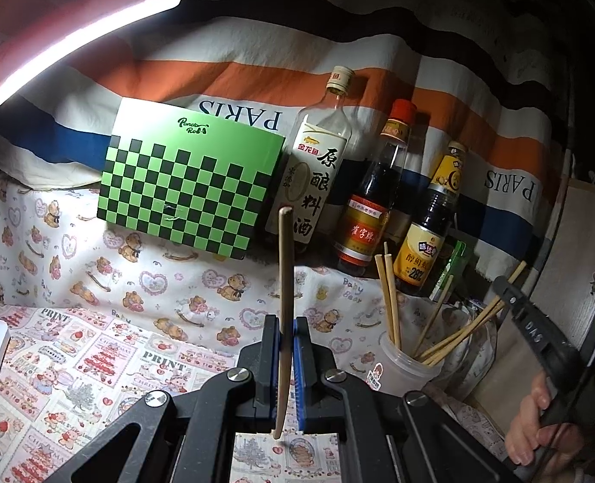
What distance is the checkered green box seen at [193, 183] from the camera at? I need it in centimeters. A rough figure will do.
approximately 23 cm

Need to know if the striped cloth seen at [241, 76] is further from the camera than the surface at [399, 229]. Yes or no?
no

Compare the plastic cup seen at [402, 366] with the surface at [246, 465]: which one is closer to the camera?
the surface at [246, 465]

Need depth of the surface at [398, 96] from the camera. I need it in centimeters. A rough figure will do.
approximately 33 cm

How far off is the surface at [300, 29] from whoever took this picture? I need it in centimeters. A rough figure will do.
approximately 27 cm

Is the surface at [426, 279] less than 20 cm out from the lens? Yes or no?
no

